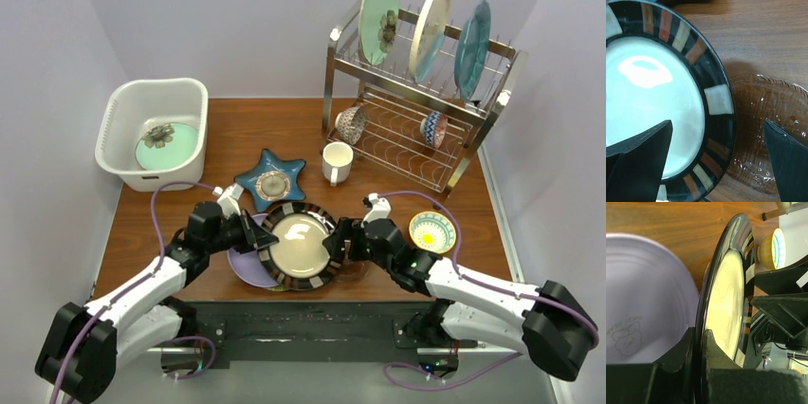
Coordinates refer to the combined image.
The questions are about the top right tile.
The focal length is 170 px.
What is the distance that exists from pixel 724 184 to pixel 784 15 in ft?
0.747

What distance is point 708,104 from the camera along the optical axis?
153mm

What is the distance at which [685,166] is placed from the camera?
0.175m

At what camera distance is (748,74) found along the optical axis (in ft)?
0.690

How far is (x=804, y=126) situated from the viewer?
172mm

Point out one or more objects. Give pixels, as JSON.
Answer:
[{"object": "clear brown glass dish", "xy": [782, 103]}]

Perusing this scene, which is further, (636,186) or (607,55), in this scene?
(607,55)

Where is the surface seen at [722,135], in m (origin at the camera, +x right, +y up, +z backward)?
(0.014, -0.031, -0.148)

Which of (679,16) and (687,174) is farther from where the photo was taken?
(687,174)

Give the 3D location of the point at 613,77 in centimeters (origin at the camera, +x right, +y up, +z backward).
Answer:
(-10.7, 2.7, -19.7)

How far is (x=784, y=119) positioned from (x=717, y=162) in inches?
3.64

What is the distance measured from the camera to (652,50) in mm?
170

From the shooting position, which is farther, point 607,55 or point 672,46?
point 607,55

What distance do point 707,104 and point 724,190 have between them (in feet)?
0.461

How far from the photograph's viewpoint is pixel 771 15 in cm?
19.8

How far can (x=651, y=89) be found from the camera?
0.184 m

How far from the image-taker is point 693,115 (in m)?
0.167

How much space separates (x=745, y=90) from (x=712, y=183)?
0.116 m
